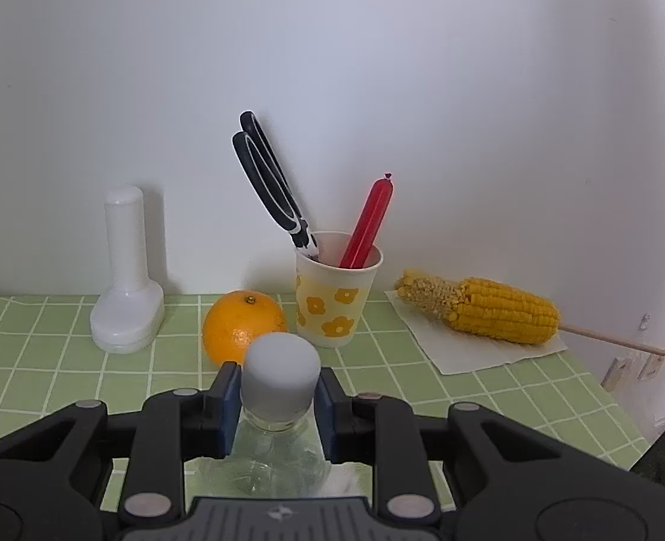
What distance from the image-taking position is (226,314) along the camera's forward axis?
31.8 cm

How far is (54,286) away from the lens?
394 millimetres

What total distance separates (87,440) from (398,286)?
0.38 m

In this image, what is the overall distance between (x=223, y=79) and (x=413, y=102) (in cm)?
17.2

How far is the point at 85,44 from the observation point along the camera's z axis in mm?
303

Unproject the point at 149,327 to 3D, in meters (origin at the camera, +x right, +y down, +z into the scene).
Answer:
(-0.150, 0.049, 0.346)

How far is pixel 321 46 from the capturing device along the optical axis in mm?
347

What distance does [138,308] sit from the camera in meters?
0.35

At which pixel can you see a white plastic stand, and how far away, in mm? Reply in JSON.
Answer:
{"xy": [127, 273], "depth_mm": 358}

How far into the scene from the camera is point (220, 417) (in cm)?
9.7

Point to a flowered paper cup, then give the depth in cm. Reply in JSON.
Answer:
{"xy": [332, 303], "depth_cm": 36.4}

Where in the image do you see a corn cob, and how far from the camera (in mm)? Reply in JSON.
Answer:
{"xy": [488, 309], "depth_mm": 400}

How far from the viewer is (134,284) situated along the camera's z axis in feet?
1.18

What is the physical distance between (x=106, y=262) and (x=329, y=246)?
0.22 metres

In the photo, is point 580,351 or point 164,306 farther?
point 580,351

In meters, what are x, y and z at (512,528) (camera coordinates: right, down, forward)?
(0.026, 0.037, 0.052)

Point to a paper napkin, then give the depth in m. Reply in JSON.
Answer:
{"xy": [465, 350], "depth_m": 0.391}

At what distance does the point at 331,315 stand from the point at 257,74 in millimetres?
213

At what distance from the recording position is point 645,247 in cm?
52.8

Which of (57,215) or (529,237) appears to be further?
(529,237)

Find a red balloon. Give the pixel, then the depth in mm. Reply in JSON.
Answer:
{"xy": [366, 222], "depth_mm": 385}

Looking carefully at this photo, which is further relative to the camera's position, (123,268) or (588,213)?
(588,213)

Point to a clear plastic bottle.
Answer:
(267, 457)
